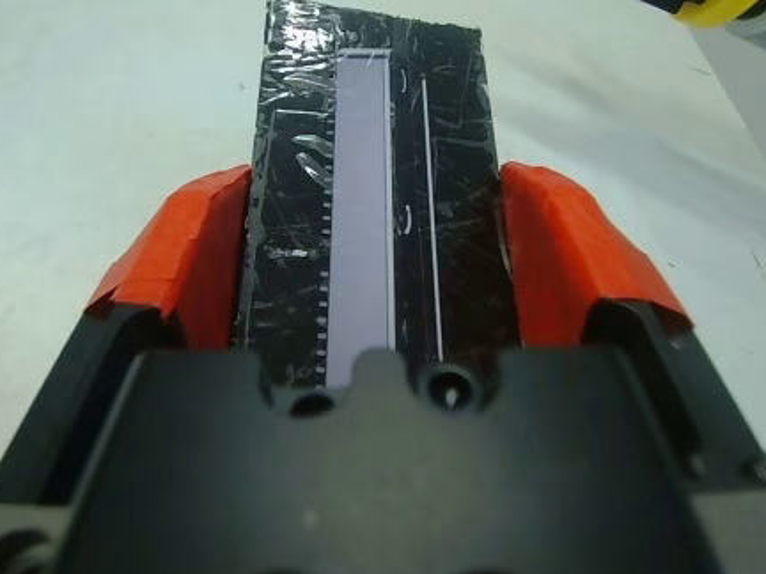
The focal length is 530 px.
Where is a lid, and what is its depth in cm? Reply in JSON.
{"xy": [369, 89], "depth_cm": 13.0}
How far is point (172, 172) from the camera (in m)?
0.18
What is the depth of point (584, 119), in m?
0.32
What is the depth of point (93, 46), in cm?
20.9
